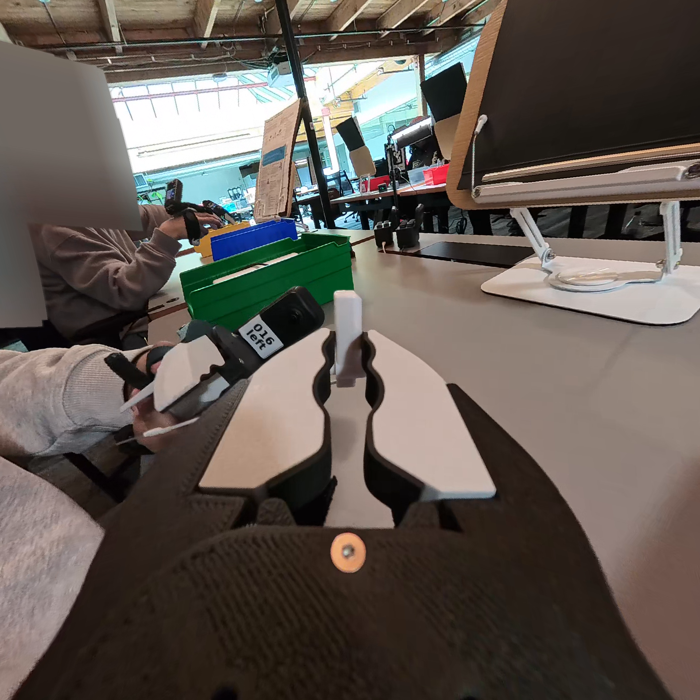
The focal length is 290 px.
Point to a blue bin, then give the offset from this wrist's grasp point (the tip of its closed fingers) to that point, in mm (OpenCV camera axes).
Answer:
(252,238), offset (-299, -333, 752)

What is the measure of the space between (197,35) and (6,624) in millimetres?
7003

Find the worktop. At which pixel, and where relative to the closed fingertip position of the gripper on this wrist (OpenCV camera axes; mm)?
(492, 378), offset (137, 35, 135)

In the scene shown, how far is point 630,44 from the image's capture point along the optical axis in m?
0.254

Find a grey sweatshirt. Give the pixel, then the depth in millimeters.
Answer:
(94, 272), 836 millimeters

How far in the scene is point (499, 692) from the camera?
38 millimetres

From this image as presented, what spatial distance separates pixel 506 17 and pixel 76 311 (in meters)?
1.131

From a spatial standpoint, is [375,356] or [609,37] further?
[609,37]

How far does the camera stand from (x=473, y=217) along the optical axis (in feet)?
7.271

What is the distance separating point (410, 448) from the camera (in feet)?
0.243

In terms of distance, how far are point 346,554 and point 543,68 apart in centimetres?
47.0

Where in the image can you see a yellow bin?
(220, 234)

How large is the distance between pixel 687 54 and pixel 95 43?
20.479ft

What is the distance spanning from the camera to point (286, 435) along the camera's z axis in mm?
77

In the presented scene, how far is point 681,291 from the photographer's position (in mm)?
327

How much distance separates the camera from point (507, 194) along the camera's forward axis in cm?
33.4

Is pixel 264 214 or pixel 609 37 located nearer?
pixel 609 37

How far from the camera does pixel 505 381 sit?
10.80 inches

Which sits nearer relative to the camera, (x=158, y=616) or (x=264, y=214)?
(x=158, y=616)

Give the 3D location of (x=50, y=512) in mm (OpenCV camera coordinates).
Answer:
(-246, 133, 241)

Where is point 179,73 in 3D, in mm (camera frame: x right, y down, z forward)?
(-2732, -4439, 4708)
